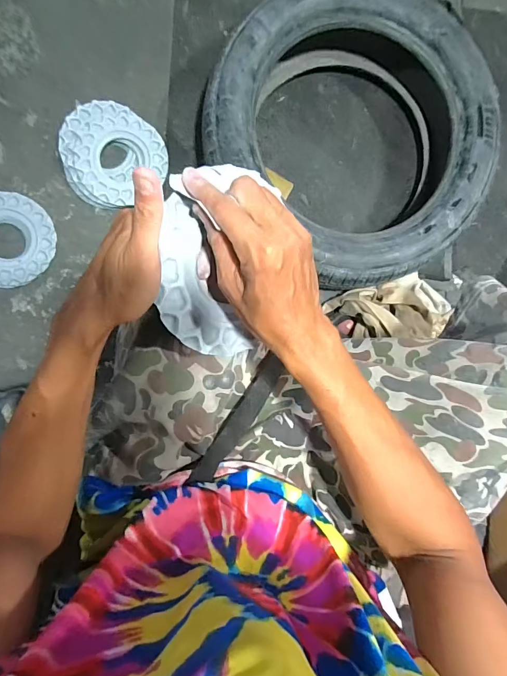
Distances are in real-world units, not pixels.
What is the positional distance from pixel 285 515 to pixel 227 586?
0.110 meters

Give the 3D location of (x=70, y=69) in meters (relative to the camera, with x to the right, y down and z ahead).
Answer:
(-0.354, -0.517, 0.738)

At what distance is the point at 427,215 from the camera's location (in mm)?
665

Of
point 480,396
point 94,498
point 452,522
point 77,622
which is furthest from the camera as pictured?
point 94,498

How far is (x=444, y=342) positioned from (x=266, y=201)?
9.82 inches

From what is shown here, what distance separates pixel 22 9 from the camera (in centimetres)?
72.9

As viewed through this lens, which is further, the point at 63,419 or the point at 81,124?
the point at 81,124

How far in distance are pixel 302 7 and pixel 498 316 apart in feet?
1.937

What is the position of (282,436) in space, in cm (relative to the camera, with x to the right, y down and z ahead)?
(3.3, 11.2, 43.1)

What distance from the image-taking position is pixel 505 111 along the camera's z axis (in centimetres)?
86.4

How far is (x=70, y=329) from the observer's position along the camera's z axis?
29.2 centimetres

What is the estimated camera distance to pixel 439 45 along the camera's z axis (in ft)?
2.168

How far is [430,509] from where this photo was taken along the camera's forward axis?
31.1 cm

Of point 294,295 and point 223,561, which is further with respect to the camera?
point 223,561

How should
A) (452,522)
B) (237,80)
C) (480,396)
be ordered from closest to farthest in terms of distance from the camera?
(452,522), (480,396), (237,80)

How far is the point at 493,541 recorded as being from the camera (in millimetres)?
807

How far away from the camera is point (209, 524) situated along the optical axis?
366mm

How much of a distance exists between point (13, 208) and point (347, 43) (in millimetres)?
717

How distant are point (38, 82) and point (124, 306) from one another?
2.348 ft

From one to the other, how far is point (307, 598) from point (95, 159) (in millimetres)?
753

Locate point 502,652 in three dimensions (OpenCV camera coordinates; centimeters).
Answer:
(15.7, 19.8, 23.8)

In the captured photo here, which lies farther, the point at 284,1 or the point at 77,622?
the point at 284,1

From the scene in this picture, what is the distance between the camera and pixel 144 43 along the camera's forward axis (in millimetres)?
750
